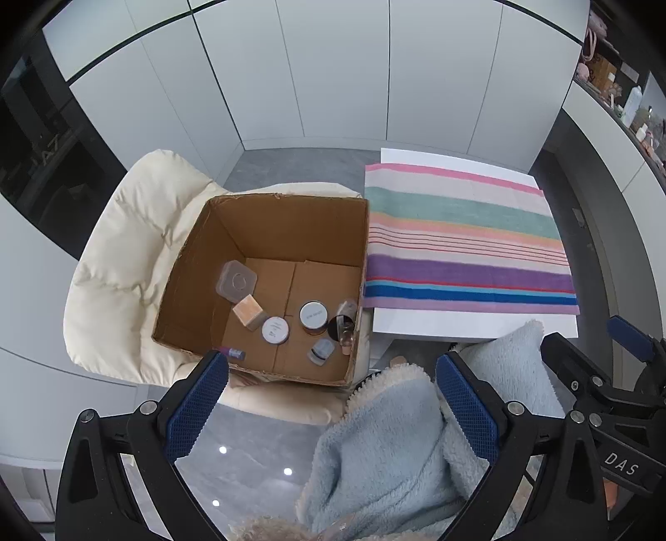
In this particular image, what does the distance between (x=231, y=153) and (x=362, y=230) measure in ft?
4.321

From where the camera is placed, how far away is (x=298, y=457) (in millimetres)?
767

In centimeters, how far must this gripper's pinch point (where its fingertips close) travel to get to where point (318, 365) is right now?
38.6

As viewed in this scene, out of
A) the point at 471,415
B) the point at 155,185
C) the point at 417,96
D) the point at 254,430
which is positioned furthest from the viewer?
the point at 417,96

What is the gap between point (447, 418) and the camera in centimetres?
34.6

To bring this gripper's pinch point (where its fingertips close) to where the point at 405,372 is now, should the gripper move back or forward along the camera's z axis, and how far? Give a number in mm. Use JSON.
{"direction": "forward", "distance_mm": 258}

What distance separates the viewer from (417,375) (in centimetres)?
39.5

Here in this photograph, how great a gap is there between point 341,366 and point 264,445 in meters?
0.599

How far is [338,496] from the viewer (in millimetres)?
296

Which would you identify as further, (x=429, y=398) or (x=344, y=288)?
(x=344, y=288)

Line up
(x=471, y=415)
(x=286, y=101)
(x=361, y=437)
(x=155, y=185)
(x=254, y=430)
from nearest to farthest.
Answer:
1. (x=471, y=415)
2. (x=361, y=437)
3. (x=155, y=185)
4. (x=254, y=430)
5. (x=286, y=101)

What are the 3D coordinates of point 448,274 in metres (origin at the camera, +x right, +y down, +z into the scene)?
(0.252, -0.017, 0.514)

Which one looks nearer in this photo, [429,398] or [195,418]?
[195,418]

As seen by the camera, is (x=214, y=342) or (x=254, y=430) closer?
(x=214, y=342)

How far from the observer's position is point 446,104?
0.944m

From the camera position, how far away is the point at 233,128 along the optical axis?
4.234 ft

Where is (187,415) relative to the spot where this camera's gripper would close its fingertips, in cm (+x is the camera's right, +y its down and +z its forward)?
(-5.0, 1.2, -6.0)

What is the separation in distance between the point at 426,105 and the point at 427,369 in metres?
1.213

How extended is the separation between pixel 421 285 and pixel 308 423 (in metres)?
0.344

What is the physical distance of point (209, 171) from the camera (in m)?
1.189

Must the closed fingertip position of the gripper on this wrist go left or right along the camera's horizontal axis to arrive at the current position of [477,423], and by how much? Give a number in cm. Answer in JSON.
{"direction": "right", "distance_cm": 5.2}

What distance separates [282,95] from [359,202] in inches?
44.83

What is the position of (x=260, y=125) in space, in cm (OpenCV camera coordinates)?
(-42.1, -93.4, 127.9)

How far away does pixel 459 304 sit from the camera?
485 millimetres

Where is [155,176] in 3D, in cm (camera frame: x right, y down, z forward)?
(-39.5, -23.5, 43.8)

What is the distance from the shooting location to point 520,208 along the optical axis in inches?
22.47

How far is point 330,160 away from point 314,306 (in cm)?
113.0
